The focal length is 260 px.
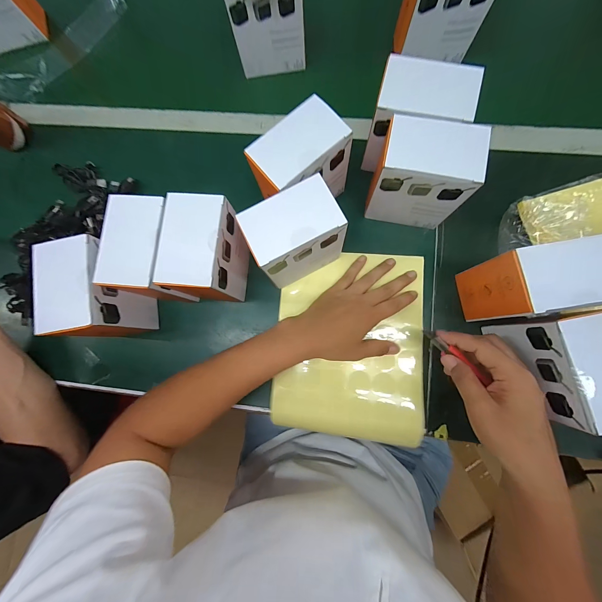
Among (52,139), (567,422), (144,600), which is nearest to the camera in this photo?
(144,600)

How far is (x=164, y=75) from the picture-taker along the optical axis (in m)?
0.614

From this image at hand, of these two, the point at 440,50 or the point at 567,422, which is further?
the point at 440,50

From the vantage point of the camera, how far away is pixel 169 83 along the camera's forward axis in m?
0.629

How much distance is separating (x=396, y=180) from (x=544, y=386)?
0.250 metres

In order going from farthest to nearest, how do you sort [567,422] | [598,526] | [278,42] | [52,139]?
1. [598,526]
2. [52,139]
3. [278,42]
4. [567,422]

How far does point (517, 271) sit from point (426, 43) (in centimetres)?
35.7

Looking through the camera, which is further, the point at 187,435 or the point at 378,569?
the point at 187,435

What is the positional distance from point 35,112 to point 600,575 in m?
2.534

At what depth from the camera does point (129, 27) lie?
1.762 feet

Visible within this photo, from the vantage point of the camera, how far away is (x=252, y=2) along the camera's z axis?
1.067ft

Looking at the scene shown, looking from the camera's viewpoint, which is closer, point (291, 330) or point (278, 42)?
point (291, 330)

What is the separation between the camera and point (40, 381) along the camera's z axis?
35.2 cm

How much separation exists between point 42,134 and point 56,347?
0.338 meters

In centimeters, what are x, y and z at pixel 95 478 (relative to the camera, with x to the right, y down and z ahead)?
(-16.6, 14.3, 21.3)

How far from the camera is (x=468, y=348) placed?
0.265 metres

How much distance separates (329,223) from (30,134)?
0.513m

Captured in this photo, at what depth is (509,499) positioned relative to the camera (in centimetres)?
24.3

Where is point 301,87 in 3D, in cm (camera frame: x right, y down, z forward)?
(0.2, -63.6, 79.0)

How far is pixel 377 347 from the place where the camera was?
12.71 inches

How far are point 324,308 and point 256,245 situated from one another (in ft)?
0.365

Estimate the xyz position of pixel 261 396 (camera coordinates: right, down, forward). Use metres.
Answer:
(-0.052, 0.125, 0.345)

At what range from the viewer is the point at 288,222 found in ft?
0.855
